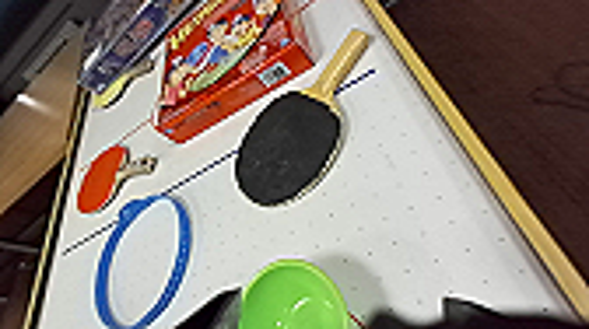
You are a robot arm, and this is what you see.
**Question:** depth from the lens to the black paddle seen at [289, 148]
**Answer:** Approx. 395 mm.

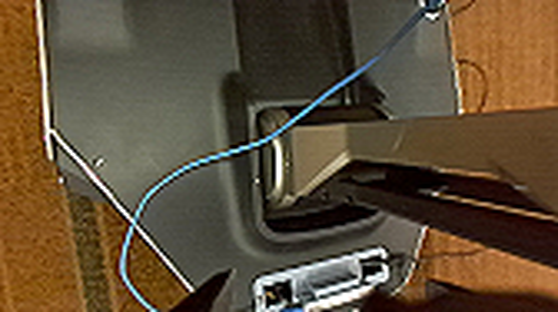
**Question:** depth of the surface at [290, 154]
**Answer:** Approx. 320 mm.

